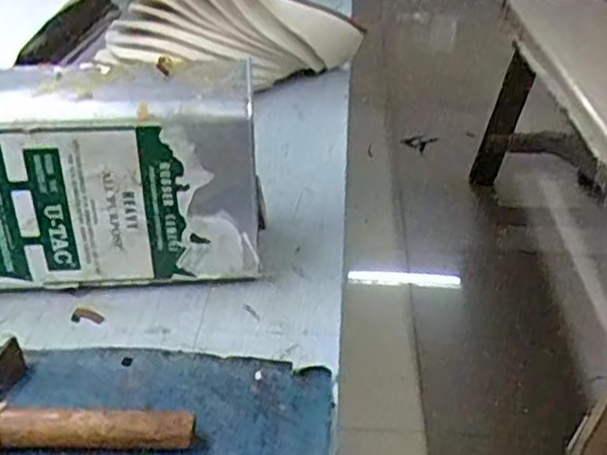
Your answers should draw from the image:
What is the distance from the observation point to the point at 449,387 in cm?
145.6

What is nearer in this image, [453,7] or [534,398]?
[534,398]

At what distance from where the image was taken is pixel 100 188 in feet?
1.670

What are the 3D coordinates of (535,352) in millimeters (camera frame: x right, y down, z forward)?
(441, 238, 1388)

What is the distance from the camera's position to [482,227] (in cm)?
201.9

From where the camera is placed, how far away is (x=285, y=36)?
29.03 inches

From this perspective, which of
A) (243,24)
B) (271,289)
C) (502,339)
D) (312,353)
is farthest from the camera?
(502,339)

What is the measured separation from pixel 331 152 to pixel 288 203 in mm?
104

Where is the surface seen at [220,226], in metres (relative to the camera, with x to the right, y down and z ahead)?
(-0.061, -0.001, 0.534)

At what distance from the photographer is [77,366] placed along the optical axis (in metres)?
0.498

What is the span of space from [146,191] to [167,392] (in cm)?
14.0

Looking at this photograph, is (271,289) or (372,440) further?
(372,440)

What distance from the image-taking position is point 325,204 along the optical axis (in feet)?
2.177

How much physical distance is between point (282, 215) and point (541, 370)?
0.941 m

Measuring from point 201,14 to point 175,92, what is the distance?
25.1 centimetres

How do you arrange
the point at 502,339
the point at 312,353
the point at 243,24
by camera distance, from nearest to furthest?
the point at 312,353, the point at 243,24, the point at 502,339

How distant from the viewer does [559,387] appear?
1.400 metres

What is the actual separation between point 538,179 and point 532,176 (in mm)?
19

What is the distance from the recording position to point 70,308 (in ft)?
1.800

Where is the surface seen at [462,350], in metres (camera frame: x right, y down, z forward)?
(0.312, 0.243, 1.434)

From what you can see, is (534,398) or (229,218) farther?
(534,398)

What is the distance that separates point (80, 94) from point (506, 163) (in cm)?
127.2

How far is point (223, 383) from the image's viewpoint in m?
0.489
